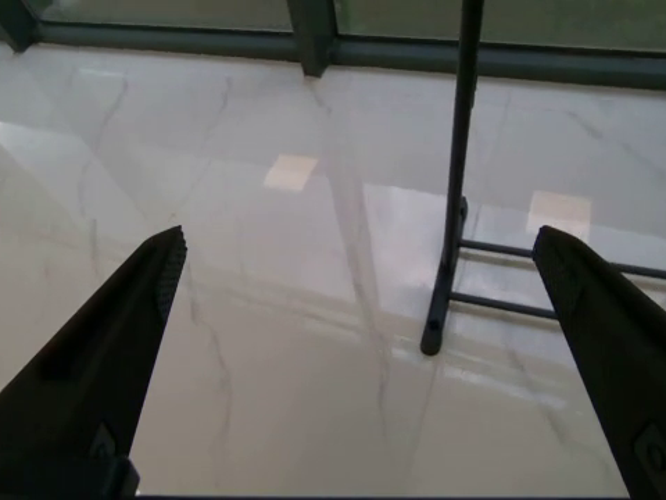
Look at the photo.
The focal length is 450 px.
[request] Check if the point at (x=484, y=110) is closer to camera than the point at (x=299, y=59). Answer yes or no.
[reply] yes
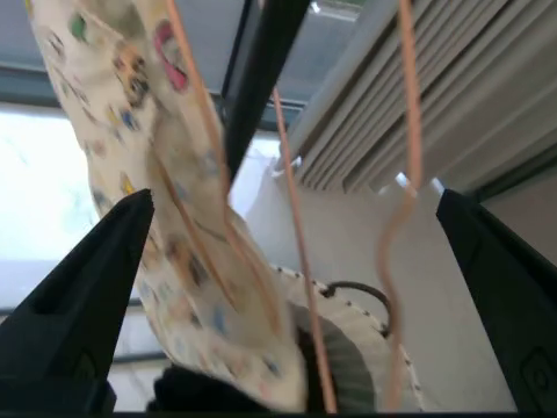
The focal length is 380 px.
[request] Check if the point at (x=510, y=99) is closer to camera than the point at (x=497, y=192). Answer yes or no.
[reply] yes
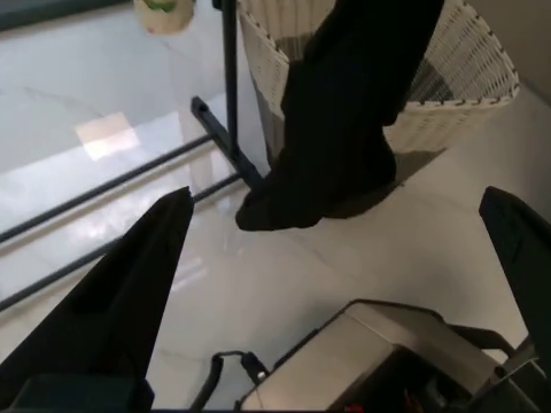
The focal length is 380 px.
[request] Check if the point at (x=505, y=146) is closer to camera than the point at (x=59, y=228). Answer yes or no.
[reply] no
